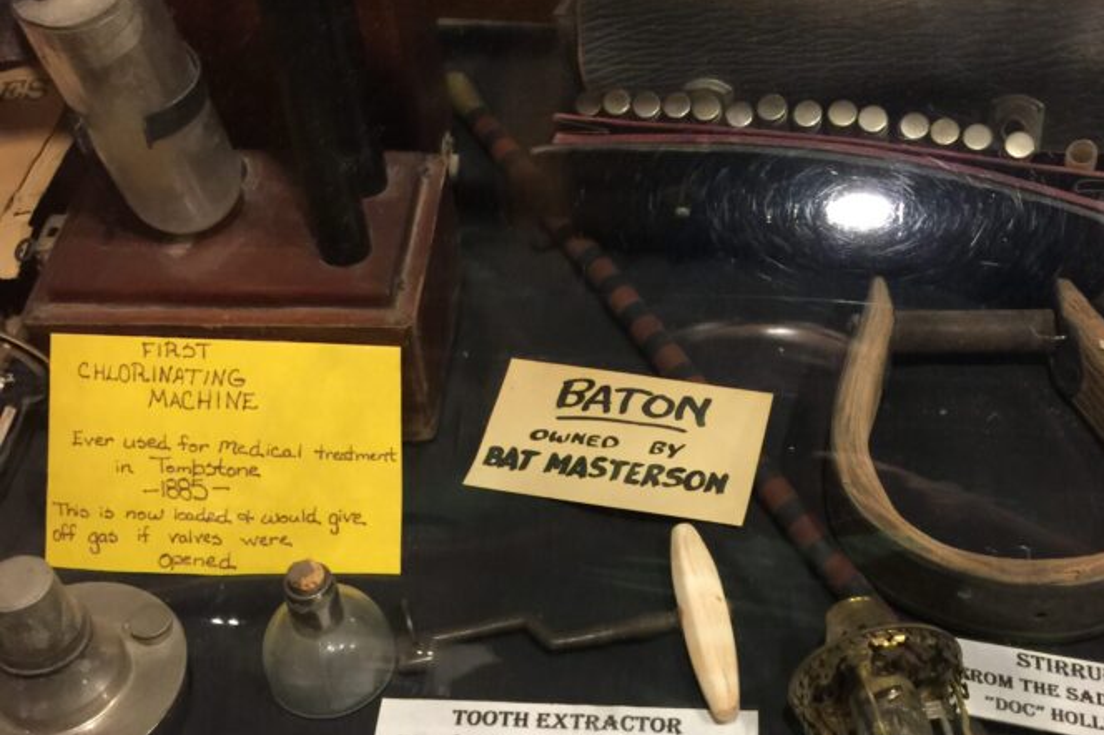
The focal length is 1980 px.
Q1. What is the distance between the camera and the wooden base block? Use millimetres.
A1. 716 millimetres

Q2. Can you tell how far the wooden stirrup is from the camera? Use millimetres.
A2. 681 millimetres

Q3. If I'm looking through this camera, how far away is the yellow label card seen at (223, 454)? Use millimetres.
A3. 715 millimetres

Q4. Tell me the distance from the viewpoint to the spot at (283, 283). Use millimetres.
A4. 713 millimetres

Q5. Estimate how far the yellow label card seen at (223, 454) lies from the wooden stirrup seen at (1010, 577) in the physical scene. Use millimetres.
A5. 283 millimetres

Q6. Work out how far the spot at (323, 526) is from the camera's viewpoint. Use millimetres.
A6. 717 millimetres

